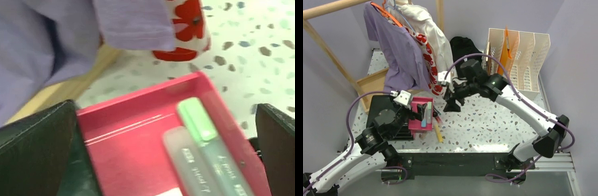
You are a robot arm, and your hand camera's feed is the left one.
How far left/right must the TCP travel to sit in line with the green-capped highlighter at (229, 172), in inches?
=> Looks like 1.8 in to the right.
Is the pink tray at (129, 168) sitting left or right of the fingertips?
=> The pink tray at (129, 168)? left.
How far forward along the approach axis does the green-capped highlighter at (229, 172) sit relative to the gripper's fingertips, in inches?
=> Looks like 0.6 in.
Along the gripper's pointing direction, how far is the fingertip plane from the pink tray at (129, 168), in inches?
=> Looks like 0.8 in.
